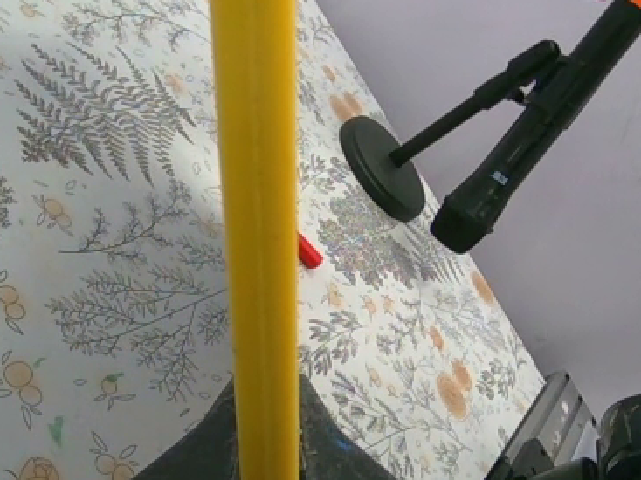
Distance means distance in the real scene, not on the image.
distance from the spot at pixel [25, 11] to the spot at pixel [615, 398]?
Answer:
Roughly 69.5 cm
distance from the spot at pixel [535, 227] to the spot at pixel [591, 13]?
Answer:
Roughly 22.6 cm
distance from the spot at pixel [25, 309] to the spot at pixel [182, 266]?
Answer:
Roughly 10.9 cm
What's the z-distance of the spot at pixel [535, 227] from the camera?
Answer:
Roughly 78.2 cm
distance camera the spot at pixel [25, 11]
Answer:
Roughly 39.3 cm
The spot at pixel [283, 435]: more than 5 cm from the lens or not?
Answer:
Yes
At what distance from the camera does the spot at pixel [591, 13] appear?
Answer:
Roughly 73.5 cm
